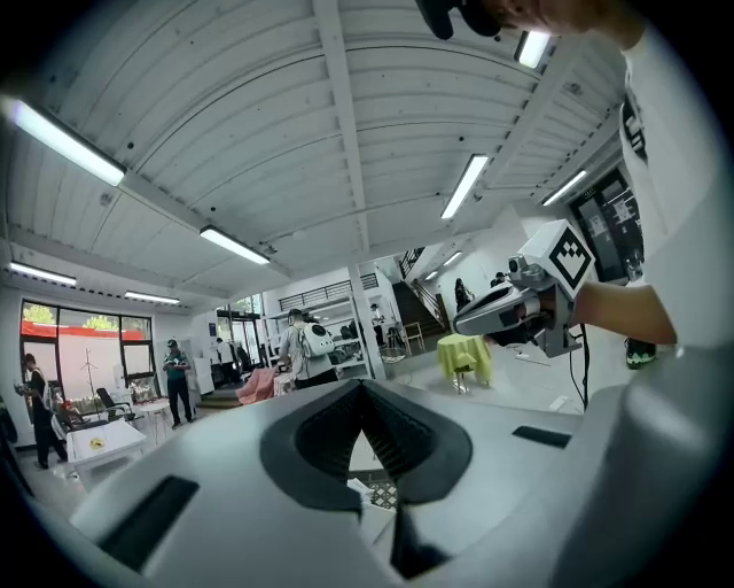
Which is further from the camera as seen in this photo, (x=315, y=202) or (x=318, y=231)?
(x=318, y=231)

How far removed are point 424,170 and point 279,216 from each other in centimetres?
200.8

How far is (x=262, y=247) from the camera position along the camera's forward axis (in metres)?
2.583

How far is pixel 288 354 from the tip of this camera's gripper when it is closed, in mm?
2119

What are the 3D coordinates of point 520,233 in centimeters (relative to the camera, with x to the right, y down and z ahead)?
(337.5, -130.6, 287.2)

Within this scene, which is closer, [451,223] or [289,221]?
[289,221]

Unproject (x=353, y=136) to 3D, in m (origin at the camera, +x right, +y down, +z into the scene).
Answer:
(-0.080, -1.296, 1.127)

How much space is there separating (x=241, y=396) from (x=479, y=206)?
5788mm

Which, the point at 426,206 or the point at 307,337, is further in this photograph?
the point at 426,206

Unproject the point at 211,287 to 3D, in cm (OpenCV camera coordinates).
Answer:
(-352.9, -15.0, 326.6)

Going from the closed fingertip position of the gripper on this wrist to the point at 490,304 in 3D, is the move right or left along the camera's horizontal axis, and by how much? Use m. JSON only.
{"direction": "right", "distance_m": 0.153}

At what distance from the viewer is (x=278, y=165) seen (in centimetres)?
136.1

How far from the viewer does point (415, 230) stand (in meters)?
3.541

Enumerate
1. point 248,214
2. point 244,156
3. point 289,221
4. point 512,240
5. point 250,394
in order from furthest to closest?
point 512,240 > point 250,394 > point 289,221 > point 248,214 > point 244,156

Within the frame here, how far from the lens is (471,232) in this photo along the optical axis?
12.355 ft

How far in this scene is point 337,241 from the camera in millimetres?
3210

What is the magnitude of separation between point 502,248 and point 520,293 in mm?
4736

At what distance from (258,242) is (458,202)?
3.036 m

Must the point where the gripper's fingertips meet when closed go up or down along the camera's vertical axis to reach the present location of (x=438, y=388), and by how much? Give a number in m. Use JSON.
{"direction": "down", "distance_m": 1.353}

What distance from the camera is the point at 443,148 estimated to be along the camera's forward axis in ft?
5.096

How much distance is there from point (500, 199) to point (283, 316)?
5.055 metres

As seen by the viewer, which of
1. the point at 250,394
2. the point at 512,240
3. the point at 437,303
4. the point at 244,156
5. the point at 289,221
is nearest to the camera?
the point at 244,156

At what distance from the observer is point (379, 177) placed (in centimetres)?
188.5

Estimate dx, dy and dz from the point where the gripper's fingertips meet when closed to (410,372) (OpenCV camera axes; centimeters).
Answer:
(94.8, 156.8, 321.9)

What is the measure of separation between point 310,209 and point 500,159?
2733 mm

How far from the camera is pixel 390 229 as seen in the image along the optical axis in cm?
324.4

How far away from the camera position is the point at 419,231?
3.613 meters
